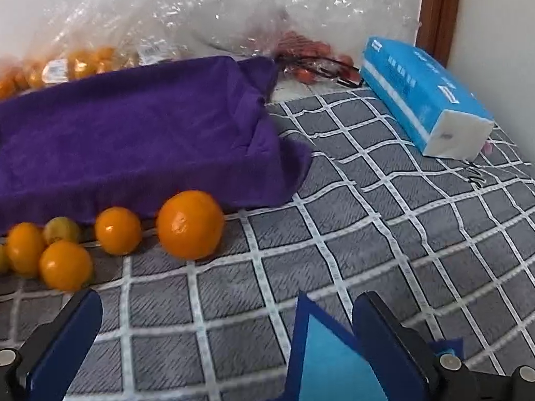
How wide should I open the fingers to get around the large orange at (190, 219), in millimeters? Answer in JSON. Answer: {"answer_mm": 40}
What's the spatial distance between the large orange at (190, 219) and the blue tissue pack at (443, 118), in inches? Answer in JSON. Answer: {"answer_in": 8.8}
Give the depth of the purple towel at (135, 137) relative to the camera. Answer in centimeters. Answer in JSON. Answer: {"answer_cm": 29.5}
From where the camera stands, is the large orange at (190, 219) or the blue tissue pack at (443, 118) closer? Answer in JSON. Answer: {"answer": "large orange"}
